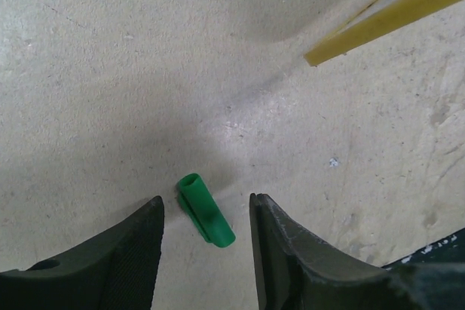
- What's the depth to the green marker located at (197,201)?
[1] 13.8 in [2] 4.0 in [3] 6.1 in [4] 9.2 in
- 3
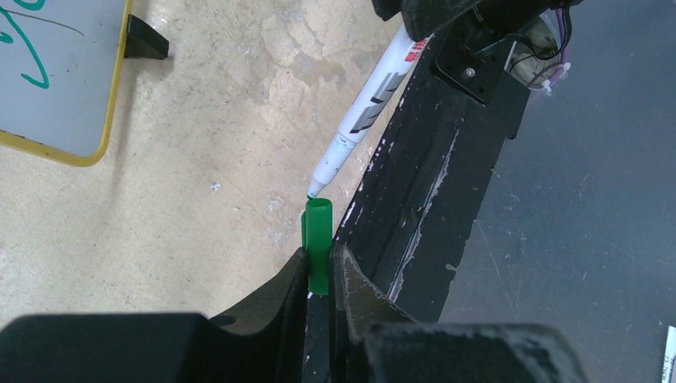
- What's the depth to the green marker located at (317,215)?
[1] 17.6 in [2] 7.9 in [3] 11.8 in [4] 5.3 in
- 4
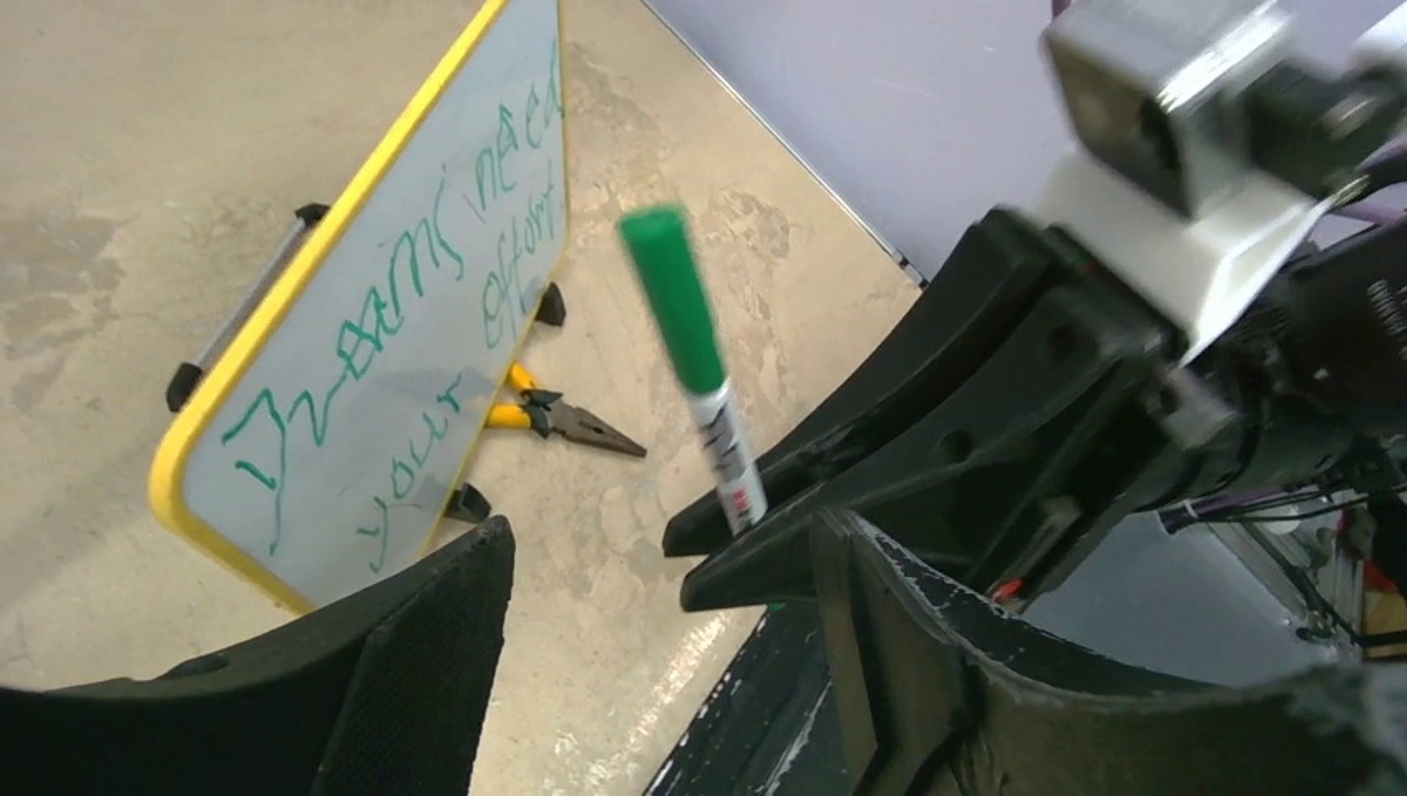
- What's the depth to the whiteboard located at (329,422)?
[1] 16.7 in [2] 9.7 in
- 2
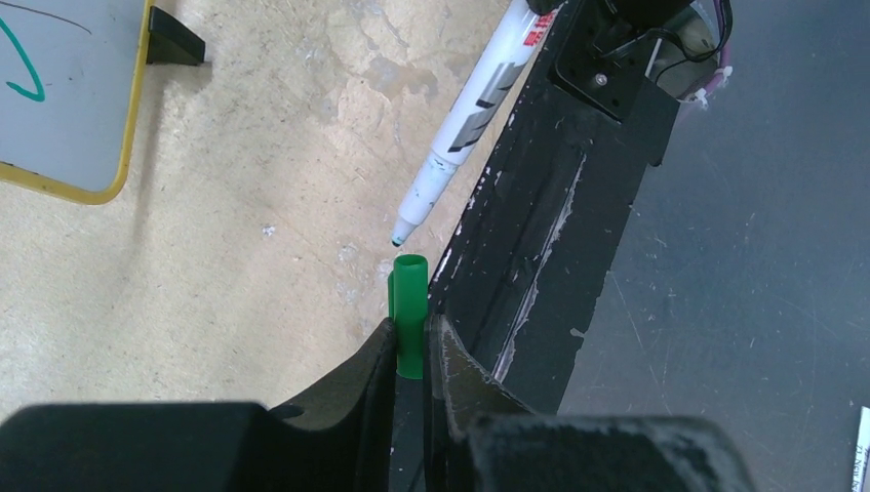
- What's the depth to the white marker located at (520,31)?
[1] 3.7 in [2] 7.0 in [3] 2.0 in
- 1
